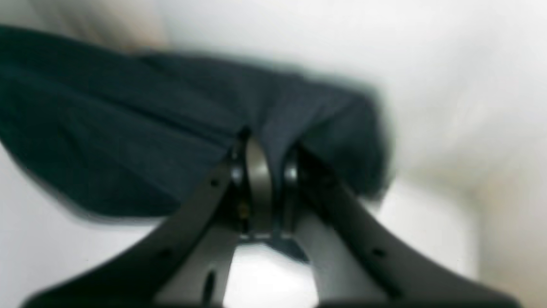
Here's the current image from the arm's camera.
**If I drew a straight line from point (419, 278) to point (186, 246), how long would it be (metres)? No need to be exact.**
About 0.05 metres apart.

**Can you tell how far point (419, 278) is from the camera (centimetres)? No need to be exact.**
It's roughly 5 centimetres from the lens.

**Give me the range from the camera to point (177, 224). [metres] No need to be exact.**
0.07 metres, roughly.

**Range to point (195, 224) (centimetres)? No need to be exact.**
It's 7 centimetres away.

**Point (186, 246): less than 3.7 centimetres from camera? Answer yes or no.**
No.

